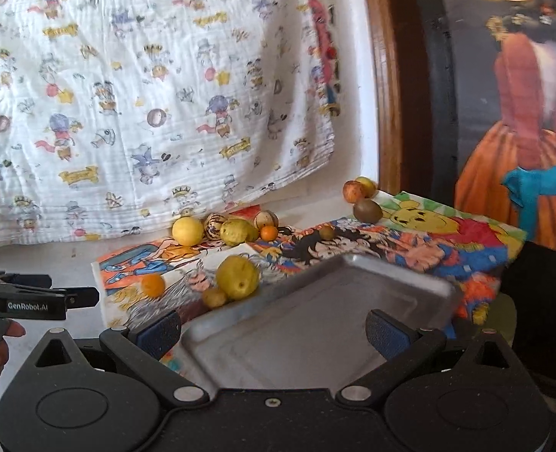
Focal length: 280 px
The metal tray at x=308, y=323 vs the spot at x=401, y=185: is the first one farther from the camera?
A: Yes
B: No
B
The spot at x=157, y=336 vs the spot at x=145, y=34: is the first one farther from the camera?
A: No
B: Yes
A
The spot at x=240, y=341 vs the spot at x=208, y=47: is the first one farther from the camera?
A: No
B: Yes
A
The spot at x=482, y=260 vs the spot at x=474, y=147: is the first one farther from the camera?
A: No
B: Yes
A
